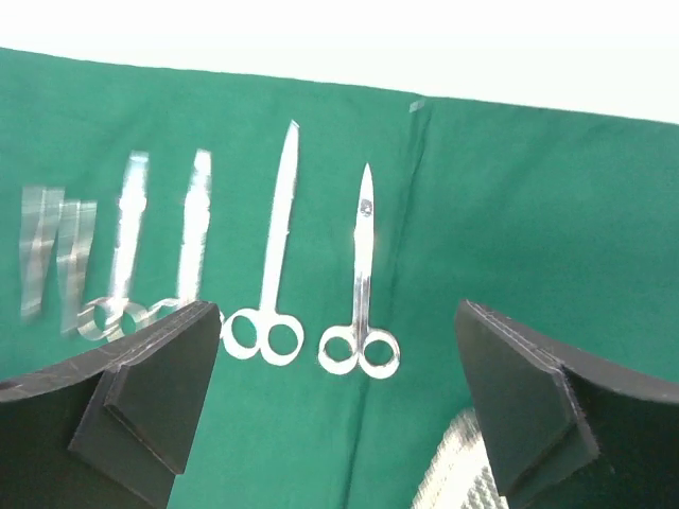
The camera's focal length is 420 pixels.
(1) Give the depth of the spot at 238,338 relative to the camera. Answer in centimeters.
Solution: It's about 29.5 centimeters away.
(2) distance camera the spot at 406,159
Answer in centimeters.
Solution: The spot at 406,159 sits about 27.5 centimeters away.
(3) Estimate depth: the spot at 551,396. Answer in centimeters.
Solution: Depth: 8.5 centimeters.
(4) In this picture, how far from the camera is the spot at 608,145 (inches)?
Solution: About 10.1 inches from the camera.
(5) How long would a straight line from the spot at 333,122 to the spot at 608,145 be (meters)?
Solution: About 0.174 meters apart.
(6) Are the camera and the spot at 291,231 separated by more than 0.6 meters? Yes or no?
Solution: no
